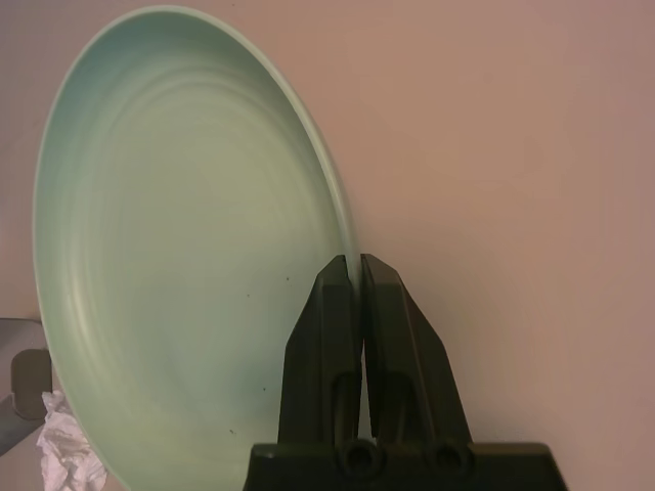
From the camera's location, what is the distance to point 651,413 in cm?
14.8

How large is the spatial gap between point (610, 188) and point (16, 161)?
0.547m

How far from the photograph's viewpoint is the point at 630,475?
14.5 cm

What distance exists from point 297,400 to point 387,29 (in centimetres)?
24.6

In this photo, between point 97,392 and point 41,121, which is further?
point 41,121

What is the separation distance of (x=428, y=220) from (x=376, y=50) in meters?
0.120

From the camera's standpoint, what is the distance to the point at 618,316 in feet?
0.530

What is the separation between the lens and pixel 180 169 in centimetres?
17.4

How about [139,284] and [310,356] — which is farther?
[139,284]

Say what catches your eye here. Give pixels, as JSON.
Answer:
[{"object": "light-green plate", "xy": [183, 256]}]

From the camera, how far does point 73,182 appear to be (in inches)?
7.62

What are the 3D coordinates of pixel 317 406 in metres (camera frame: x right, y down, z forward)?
(-0.001, 0.030, 0.075)

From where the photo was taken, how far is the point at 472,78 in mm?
218

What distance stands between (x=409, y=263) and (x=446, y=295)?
0.081 feet

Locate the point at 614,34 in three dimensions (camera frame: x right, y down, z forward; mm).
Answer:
(140, -101, 190)

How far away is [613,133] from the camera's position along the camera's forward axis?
0.589 ft

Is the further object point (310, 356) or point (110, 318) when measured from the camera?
point (110, 318)

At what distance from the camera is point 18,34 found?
56.1cm
